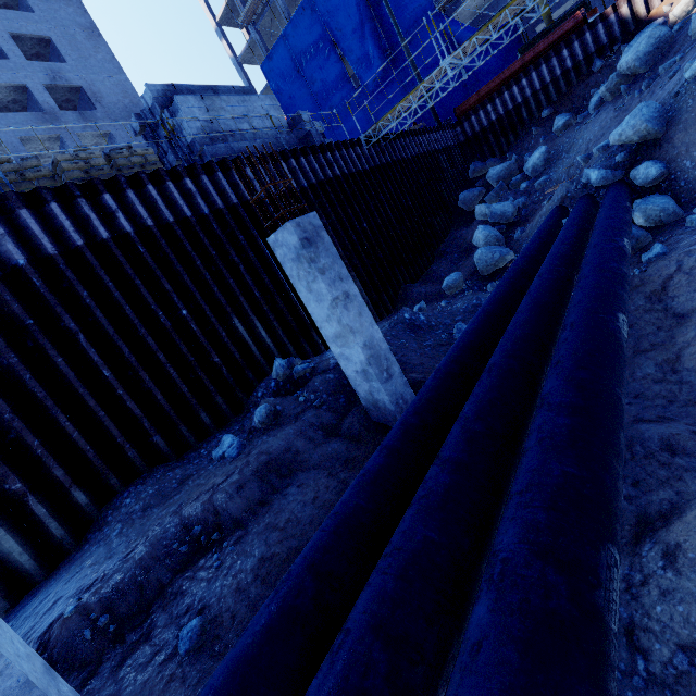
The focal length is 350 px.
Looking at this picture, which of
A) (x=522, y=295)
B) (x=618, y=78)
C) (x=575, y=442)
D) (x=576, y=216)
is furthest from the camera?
(x=618, y=78)

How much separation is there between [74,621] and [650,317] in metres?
10.1

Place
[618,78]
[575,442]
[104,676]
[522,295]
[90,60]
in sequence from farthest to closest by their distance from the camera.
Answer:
[90,60] → [618,78] → [522,295] → [104,676] → [575,442]

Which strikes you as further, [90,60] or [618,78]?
[90,60]

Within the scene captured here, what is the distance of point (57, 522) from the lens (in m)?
5.88

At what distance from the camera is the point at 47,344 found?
6.27 meters

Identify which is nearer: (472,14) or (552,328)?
(552,328)

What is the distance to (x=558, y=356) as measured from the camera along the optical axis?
3771 mm

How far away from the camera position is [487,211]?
15938 millimetres

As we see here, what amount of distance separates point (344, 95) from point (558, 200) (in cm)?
2642

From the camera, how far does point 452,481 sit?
2.88m

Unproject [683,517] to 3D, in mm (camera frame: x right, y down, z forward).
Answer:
(3374, 1701, 3500)

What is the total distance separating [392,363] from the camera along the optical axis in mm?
5758

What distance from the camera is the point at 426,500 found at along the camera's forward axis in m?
2.80

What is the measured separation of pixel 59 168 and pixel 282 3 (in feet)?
118

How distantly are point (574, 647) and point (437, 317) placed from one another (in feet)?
28.9

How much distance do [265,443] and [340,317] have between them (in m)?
2.65

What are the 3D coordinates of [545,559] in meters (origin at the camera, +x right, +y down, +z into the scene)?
(1.11, 1.19, 1.96)

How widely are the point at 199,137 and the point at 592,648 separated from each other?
1256 cm

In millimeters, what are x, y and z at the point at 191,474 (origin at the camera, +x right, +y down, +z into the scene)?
(-2890, 2346, 6445)

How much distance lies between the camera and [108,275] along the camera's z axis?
7.17 m

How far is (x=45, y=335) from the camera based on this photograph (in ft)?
20.6

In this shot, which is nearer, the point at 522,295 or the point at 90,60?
the point at 522,295
